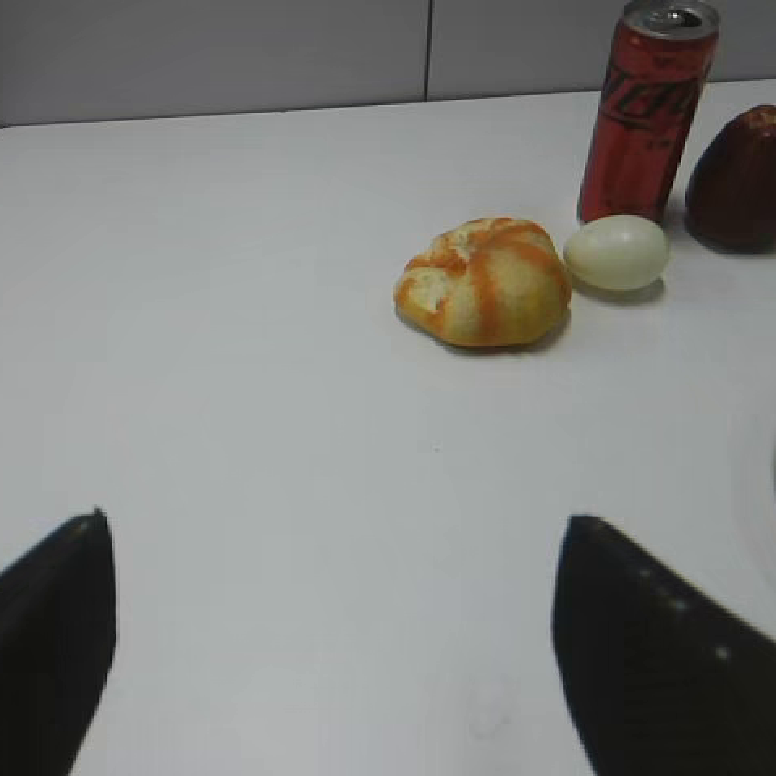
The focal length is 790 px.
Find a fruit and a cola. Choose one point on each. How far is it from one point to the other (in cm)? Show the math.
Fruit: pixel (749, 180), depth ≈ 49.4 cm
Cola: pixel (649, 109), depth ≈ 47.9 cm
Difference in the image plane ≈ 7.8 cm
Depth difference = 49.4 - 47.9 = 1.5 cm
Total distance = √(difference in the image plane² + depth difference²) = √(7.8² + 1.5²) = 7.9 cm
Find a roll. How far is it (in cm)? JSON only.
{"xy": [484, 282], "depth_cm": 46.0}
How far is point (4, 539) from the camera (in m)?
0.405
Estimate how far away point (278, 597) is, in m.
0.375
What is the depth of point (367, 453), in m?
0.432
